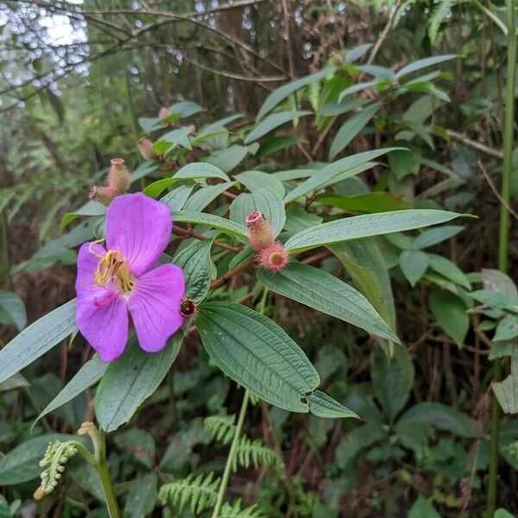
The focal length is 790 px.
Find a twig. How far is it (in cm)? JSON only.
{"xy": [205, 238], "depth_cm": 30.8}
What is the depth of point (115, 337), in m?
0.275
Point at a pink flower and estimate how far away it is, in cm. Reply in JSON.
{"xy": [129, 279], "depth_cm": 28.6}
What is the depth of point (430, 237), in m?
0.406
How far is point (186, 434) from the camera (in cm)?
48.7
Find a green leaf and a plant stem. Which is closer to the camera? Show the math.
Green leaf: pixel (366, 226), depth ≈ 27.0 cm
Plant stem: pixel (230, 456), depth ≈ 38.7 cm
Compare the depths: 27.0 < 38.7
Closer to the camera: green leaf
